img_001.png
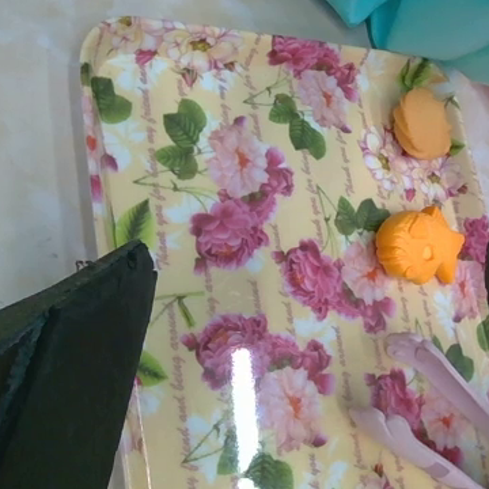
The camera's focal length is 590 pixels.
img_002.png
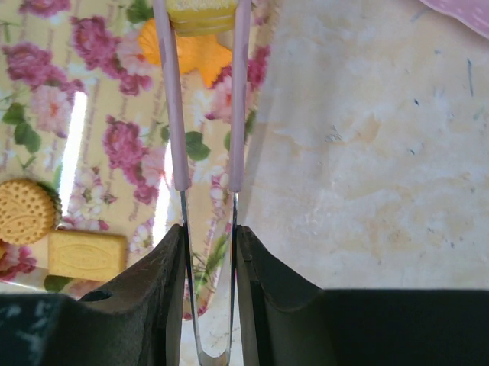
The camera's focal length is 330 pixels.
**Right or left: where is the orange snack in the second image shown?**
Left.

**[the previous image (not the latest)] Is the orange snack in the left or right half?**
Right.

